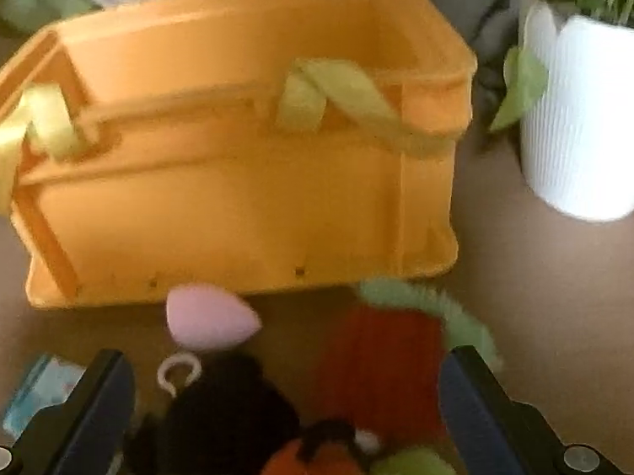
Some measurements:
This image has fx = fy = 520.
If the photo is revealed on screen with an upward wipe, which of the white potted plant or the pink soft egg located at (206, 315) shows up first?
1) the white potted plant
2) the pink soft egg
2) the pink soft egg
If the two objects were slid sideways until they lined up along the camera's line of sight, which would block the other from view, the pink soft egg located at (206, 315) or the black mouse plush?
1) the black mouse plush
2) the pink soft egg
1) the black mouse plush
Which of the black mouse plush or the white potted plant could a straight wire from the camera reach using the shorter length?
1) the black mouse plush
2) the white potted plant
1) the black mouse plush
Reading the scene left to right like a line of text, which comes first, the white potted plant or the black mouse plush?
1) the white potted plant
2) the black mouse plush
2) the black mouse plush
If the white potted plant started tipping sideways toward the black mouse plush, which side of the white potted plant, right or left as the camera sees it, would need a brace?
1) right
2) left
2) left
